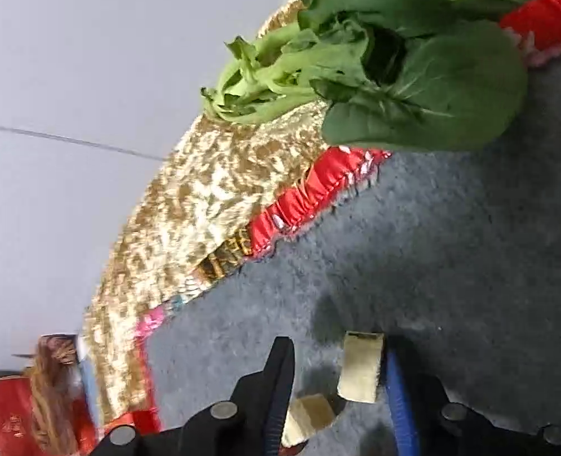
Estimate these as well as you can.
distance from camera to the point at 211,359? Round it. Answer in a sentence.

The range from the camera to the point at 211,359 is 7 in.

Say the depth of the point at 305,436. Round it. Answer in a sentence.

The camera sees the point at 305,436 at a depth of 4 in.

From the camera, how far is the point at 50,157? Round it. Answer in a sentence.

The point at 50,157 lies at roughly 10 in from the camera.

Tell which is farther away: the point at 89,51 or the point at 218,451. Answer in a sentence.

Comparing how far the point at 89,51 and the point at 218,451 are from the camera, the farther is the point at 89,51.

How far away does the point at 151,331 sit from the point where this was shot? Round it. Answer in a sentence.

The point at 151,331 appears at a camera distance of 10 in.

